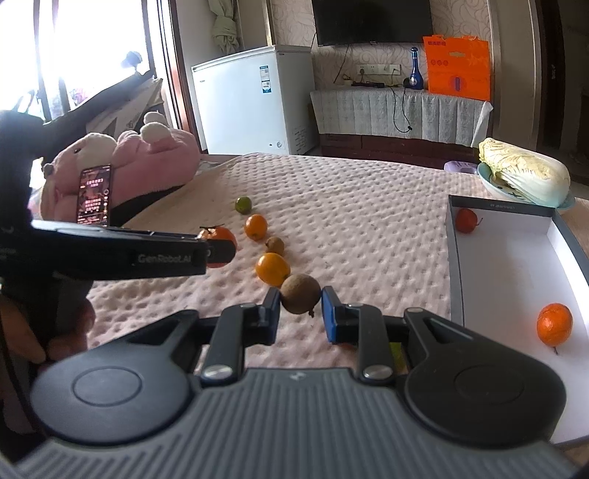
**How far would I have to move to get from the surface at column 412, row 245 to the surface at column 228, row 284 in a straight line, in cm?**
roughly 21.7 cm

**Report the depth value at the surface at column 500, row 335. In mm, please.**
177 mm, roughly.

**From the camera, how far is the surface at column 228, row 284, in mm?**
The camera is 287 mm from the surface at column 228, row 284.

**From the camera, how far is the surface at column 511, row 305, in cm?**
19.9 cm.

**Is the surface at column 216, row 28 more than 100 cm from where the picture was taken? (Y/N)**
Y

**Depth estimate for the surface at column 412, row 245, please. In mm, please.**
Maybe 307 mm.

